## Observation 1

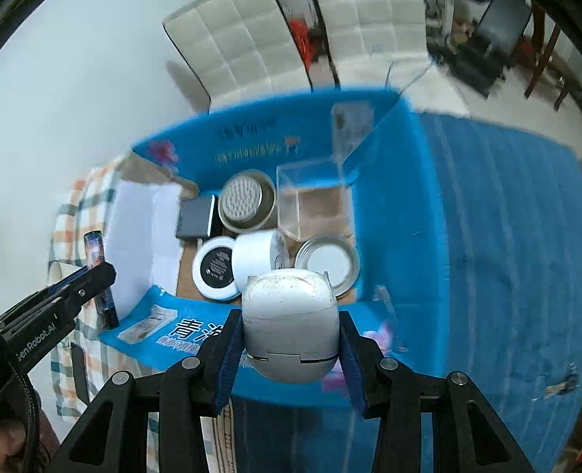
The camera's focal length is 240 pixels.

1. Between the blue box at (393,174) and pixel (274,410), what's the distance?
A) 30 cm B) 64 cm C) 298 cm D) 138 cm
A
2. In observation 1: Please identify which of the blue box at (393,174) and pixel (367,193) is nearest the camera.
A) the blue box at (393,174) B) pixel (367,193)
A
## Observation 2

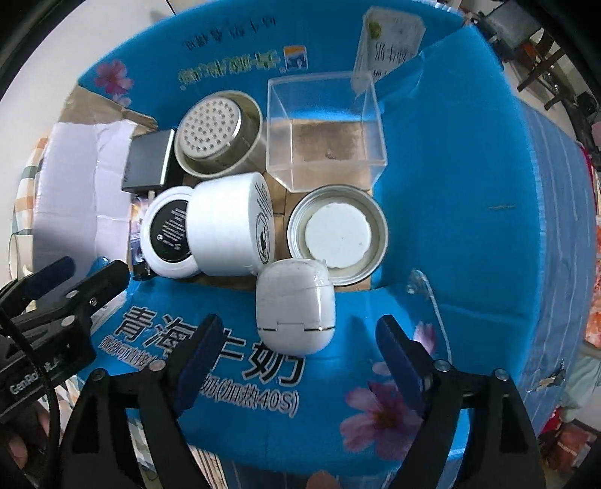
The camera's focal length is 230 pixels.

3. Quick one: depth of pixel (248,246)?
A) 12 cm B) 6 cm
A
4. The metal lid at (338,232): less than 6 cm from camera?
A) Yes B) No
B
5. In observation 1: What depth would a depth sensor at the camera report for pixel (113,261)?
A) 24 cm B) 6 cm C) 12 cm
A
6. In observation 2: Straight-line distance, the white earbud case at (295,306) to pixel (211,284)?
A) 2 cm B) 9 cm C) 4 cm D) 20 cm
B
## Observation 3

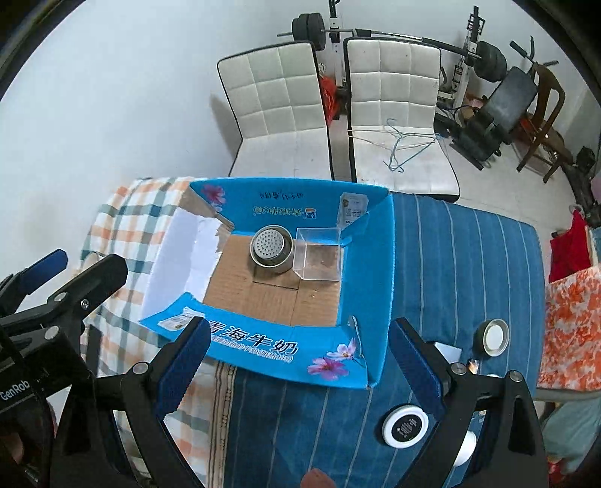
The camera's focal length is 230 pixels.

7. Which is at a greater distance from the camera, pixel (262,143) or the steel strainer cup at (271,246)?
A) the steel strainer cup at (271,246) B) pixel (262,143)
B
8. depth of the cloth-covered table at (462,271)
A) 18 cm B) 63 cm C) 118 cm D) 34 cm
D
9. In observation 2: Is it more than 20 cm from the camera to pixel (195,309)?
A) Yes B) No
B
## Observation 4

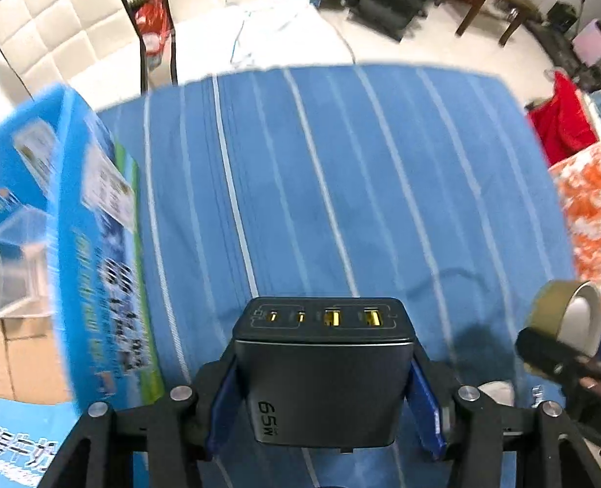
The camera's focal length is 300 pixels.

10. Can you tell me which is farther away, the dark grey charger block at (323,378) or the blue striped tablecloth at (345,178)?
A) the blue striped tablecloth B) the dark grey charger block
A
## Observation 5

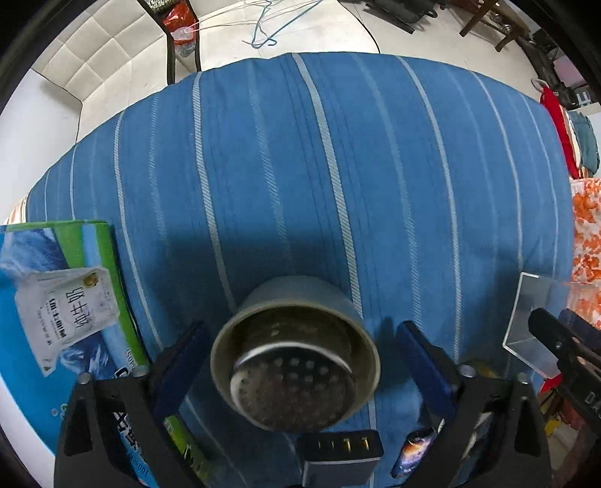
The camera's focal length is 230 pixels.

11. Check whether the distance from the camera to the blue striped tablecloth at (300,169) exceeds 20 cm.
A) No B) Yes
A
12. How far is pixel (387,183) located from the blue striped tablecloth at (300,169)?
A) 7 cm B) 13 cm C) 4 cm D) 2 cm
C
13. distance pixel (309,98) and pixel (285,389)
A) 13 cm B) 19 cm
A
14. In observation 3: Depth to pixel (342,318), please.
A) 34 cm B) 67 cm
A
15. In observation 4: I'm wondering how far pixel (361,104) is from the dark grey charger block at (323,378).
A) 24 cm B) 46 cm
A
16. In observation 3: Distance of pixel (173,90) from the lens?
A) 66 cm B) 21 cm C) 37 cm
A
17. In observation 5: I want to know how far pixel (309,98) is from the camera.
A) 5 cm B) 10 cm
B
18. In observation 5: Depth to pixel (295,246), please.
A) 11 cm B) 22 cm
A
